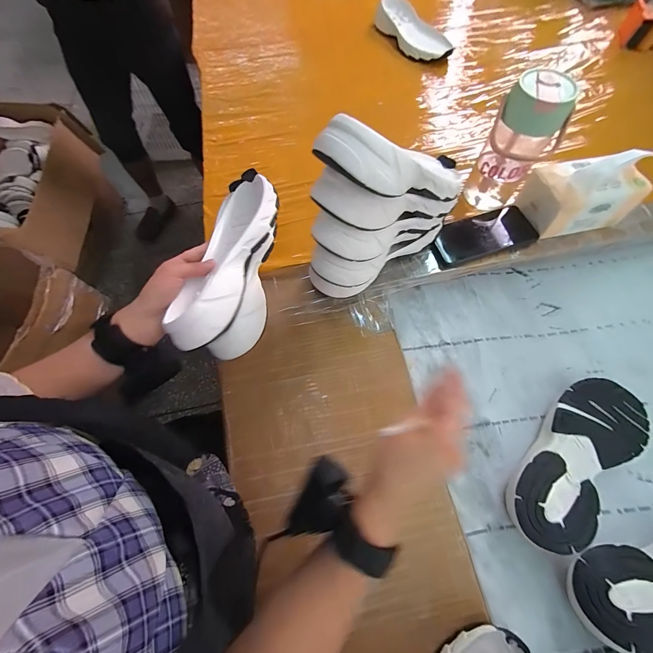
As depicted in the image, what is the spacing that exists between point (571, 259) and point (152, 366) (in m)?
0.720

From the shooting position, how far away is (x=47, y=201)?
1194mm

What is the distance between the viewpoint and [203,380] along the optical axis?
115.8 centimetres

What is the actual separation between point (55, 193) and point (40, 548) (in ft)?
5.032

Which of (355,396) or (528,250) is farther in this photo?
(528,250)

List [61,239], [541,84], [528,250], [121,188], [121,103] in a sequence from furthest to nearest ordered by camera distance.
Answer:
1. [121,188]
2. [61,239]
3. [121,103]
4. [528,250]
5. [541,84]

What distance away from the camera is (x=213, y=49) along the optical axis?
78.8cm

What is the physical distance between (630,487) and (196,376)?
3.842 feet

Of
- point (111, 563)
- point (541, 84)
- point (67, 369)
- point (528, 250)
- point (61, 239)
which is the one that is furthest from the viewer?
point (61, 239)

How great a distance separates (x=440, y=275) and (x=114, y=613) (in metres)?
0.507

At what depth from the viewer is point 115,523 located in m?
0.180

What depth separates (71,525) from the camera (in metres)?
0.164

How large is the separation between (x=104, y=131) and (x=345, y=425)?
1.304 metres

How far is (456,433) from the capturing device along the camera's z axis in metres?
0.245

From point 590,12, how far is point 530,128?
0.883 meters

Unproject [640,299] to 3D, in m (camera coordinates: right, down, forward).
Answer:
(0.545, -0.047, 0.531)

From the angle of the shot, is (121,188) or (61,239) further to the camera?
(121,188)

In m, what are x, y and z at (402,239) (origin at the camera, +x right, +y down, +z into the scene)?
(0.113, -0.129, 0.454)

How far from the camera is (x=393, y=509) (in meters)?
0.249

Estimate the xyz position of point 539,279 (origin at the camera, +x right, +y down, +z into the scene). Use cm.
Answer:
(38.4, -8.5, 55.3)

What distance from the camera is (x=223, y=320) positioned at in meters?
0.333

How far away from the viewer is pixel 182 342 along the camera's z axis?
1.096ft

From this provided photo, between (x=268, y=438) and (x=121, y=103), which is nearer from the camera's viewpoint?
(x=268, y=438)
